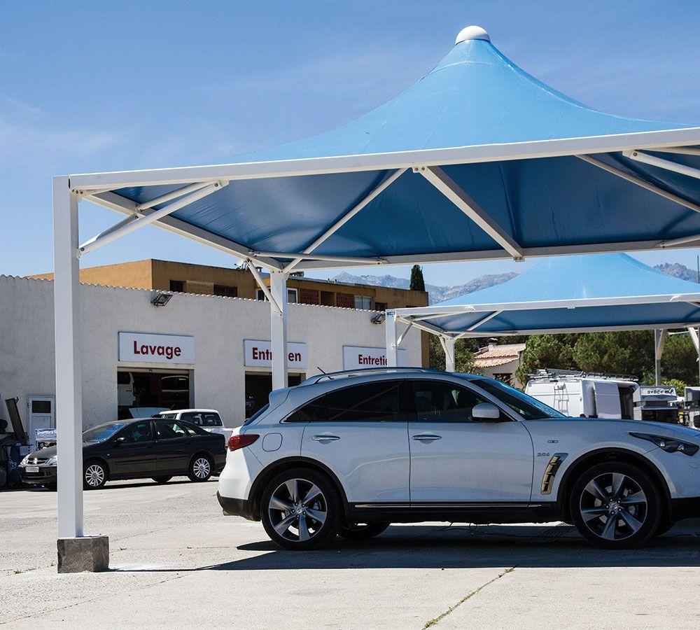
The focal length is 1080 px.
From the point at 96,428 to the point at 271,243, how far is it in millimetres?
10582

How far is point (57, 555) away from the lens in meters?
9.98

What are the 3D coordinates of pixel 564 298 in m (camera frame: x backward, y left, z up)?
(-23.33, -4.62, 0.35)

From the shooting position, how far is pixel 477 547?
10547 mm

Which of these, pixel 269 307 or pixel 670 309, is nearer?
pixel 670 309

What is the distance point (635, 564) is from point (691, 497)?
1.28 metres

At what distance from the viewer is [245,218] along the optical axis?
1416 centimetres

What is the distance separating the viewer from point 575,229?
53.1ft

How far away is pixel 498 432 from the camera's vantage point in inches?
402

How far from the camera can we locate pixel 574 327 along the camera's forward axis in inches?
1195

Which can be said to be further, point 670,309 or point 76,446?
point 670,309

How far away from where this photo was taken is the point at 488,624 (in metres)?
6.48

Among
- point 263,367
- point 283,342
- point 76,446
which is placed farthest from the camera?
point 263,367

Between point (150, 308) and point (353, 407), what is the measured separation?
26373 mm

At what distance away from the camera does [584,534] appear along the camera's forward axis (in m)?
9.91

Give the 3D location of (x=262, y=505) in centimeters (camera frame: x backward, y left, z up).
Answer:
(-1054, 86, -185)

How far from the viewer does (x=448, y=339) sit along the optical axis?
31.3 metres

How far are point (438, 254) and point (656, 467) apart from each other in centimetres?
822

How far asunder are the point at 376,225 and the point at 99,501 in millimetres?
7750

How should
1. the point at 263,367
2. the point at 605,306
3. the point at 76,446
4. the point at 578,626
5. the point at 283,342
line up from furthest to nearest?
1. the point at 263,367
2. the point at 605,306
3. the point at 283,342
4. the point at 76,446
5. the point at 578,626

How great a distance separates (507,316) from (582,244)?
10.1 m

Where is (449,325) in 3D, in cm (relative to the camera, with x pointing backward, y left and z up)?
(-2902, -267, -29)

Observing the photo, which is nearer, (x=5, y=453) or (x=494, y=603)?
(x=494, y=603)
